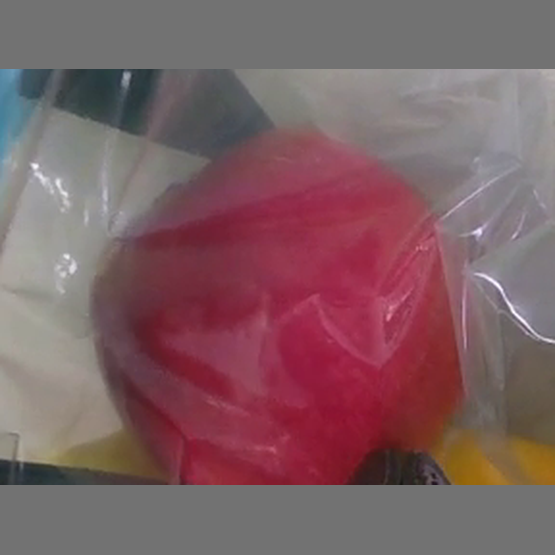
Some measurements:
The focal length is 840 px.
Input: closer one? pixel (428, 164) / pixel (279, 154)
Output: pixel (279, 154)
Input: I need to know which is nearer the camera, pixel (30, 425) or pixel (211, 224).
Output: pixel (211, 224)
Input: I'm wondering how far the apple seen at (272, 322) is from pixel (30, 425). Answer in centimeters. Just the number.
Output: 15.1
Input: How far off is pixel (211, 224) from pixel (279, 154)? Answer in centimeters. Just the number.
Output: 2.0
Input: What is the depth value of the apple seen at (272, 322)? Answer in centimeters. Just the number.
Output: 15.0
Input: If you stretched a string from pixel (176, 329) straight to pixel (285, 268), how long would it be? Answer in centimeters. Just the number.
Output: 2.2
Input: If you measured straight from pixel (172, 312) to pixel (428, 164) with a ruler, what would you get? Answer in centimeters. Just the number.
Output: 9.0
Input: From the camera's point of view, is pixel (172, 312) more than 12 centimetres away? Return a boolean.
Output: true
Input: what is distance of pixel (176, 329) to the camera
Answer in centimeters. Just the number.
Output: 15.3
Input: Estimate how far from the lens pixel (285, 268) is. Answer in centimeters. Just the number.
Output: 15.3
